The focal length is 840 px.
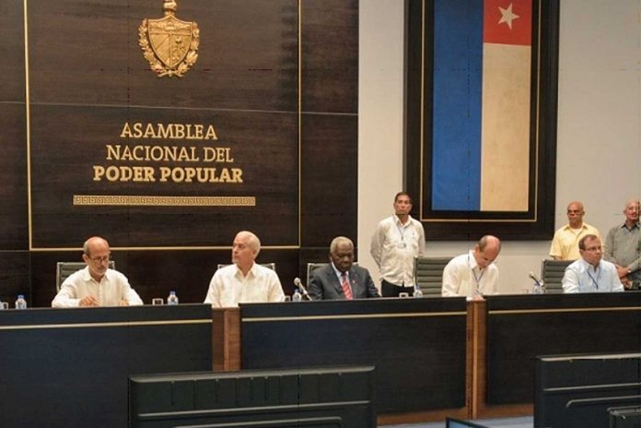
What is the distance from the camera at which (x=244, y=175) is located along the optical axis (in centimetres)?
743

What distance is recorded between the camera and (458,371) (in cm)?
479

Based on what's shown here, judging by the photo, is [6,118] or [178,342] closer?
[178,342]

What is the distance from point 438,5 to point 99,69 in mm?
3274

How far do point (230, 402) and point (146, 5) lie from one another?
20.4 ft

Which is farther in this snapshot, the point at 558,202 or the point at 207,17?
the point at 558,202

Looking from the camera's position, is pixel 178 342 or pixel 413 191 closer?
pixel 178 342

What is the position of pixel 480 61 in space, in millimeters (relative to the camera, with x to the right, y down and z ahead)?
(1578, -1505, 8289)

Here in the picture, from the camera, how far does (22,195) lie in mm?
6773

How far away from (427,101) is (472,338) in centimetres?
367

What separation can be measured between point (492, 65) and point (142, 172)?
361 centimetres

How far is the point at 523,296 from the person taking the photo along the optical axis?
4.84 meters

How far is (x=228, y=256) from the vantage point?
291 inches

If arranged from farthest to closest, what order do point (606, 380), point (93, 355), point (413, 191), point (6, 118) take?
point (413, 191)
point (6, 118)
point (93, 355)
point (606, 380)

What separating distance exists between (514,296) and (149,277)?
344cm

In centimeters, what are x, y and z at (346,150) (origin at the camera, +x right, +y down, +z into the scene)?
(24, -58, 774)

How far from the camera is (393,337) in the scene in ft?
15.2

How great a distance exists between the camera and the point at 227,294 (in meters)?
5.10

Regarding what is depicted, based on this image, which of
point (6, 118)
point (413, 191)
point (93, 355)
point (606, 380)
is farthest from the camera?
point (413, 191)

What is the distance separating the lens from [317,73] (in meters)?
7.56

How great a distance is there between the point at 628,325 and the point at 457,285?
1.05 m

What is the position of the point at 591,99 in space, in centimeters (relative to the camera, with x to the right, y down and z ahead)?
(279, -118, 863)

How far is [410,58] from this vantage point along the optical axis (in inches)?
313
